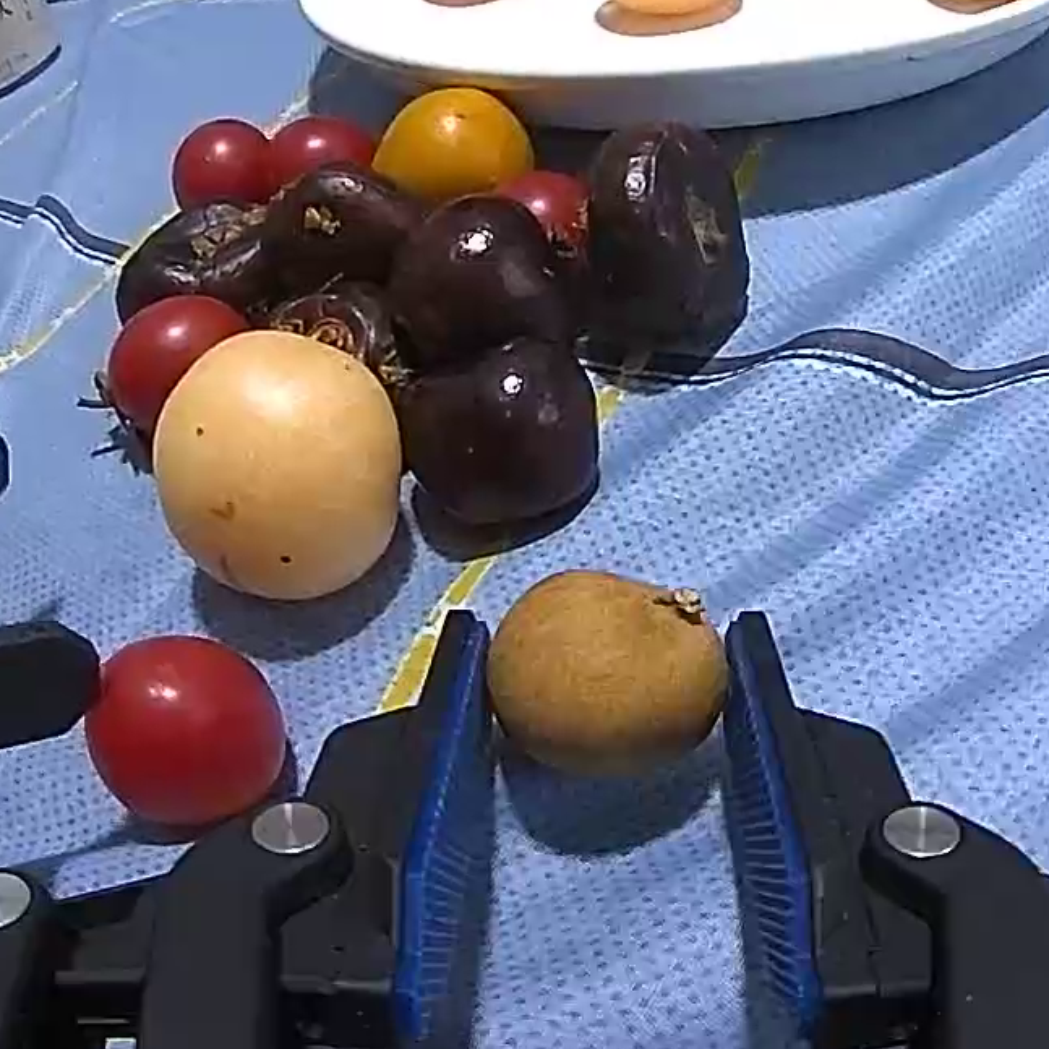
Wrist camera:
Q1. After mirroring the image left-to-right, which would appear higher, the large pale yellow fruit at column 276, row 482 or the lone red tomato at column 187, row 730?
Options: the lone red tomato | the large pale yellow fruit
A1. the large pale yellow fruit

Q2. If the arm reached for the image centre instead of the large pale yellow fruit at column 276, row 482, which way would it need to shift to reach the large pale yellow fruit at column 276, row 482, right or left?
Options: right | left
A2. left

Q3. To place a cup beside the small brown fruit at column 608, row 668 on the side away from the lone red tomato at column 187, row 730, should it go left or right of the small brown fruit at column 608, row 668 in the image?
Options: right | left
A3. right

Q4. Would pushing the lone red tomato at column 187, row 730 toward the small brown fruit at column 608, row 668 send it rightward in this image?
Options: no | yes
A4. yes

